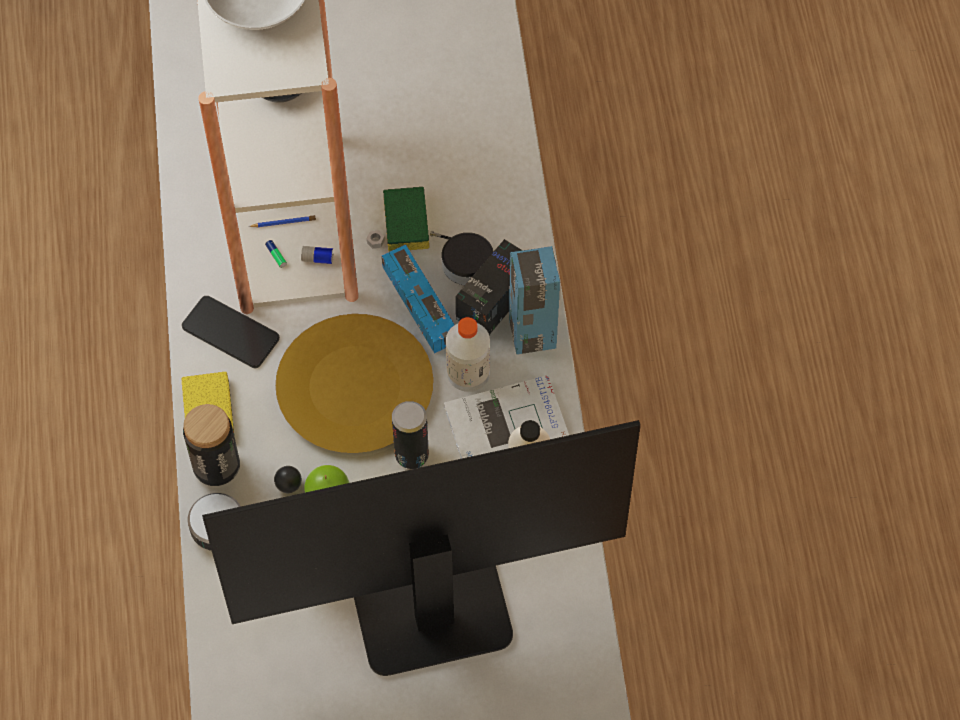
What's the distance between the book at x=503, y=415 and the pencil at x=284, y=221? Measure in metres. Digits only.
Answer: 0.50
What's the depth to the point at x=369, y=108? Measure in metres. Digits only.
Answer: 3.70
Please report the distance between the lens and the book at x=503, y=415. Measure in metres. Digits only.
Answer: 3.40
